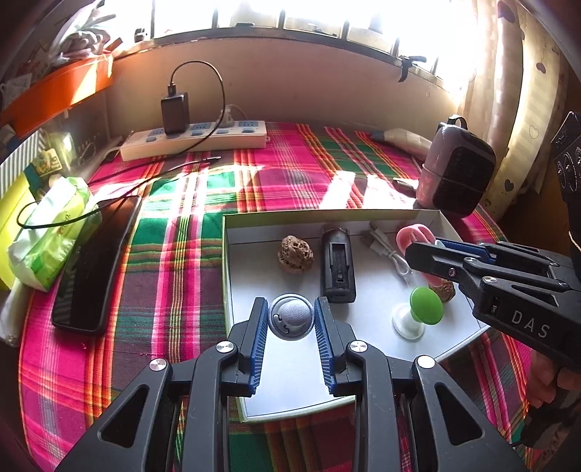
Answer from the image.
Input: Is the distance from the camera to the brown rock seen at column 295, row 254 smaller than the distance from the camera to the round silver earbud case seen at column 291, row 316? (yes/no)
Output: no
Input: Please tell me whether the black case seen at column 337, row 268 or the white power strip seen at column 196, row 140 is farther from the camera.
Output: The white power strip is further.
Input: The surface at column 468, row 186 or the green knob seen at column 425, row 305: which one is farther away from the camera?
Output: The surface at column 468, row 186 is further.
